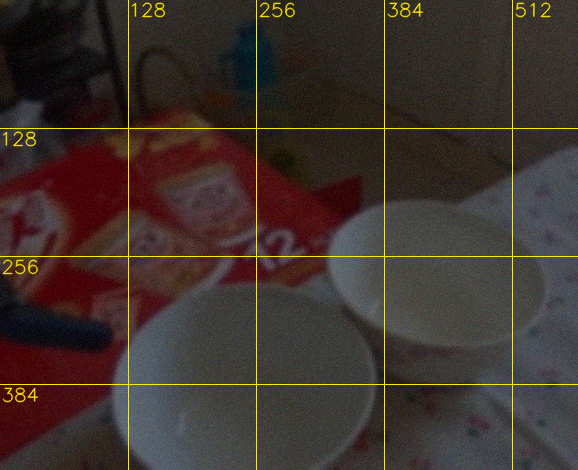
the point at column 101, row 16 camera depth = 4 feet
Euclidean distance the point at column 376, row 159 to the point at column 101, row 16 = 3 feet
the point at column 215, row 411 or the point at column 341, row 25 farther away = the point at column 341, row 25
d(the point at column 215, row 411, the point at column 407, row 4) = 4 feet
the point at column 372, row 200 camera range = 5 feet
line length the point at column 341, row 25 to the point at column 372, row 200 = 2 feet
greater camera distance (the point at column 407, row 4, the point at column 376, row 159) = the point at column 376, row 159
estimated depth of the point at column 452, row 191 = 5 feet
